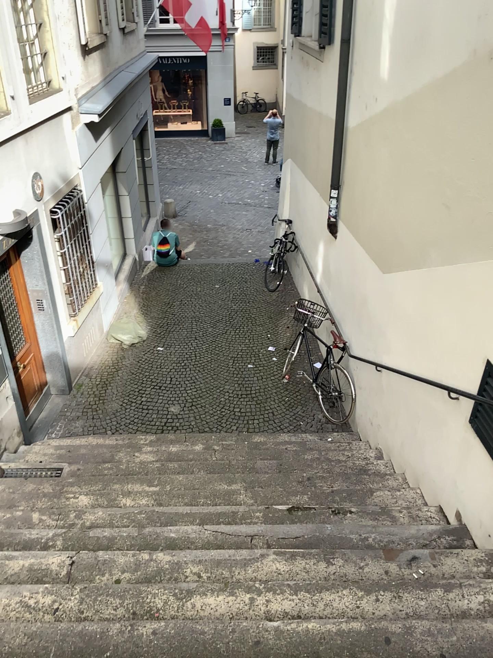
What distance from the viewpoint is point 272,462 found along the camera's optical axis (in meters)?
4.67

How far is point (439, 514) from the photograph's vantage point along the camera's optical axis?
3637 millimetres

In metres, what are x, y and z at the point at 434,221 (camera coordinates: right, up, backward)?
(1.29, 0.69, -3.75)

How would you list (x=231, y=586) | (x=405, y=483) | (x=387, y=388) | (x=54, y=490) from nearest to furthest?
(x=231, y=586) < (x=54, y=490) < (x=405, y=483) < (x=387, y=388)

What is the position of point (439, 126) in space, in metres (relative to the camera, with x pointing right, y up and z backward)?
(1.27, 1.28, -3.57)

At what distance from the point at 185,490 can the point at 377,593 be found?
1.80 m

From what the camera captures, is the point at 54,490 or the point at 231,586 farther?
the point at 54,490

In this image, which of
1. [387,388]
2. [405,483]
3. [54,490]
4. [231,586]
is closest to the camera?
[231,586]

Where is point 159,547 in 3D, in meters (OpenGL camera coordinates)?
(-0.49, -1.28, -3.10)

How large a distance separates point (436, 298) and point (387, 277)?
3.30 feet

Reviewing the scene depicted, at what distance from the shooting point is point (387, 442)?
4.78m

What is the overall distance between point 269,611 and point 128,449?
2.77 metres

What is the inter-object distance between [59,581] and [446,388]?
259cm

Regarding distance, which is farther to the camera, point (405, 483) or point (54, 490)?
point (405, 483)

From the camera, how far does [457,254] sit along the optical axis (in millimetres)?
3418

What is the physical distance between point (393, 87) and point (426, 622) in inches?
147

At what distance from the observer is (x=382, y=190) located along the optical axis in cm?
478

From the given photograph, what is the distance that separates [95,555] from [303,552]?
114cm

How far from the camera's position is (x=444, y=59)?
3449mm

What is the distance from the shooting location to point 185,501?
12.6 ft

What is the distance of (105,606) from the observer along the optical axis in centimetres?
249

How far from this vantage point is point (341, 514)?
141 inches
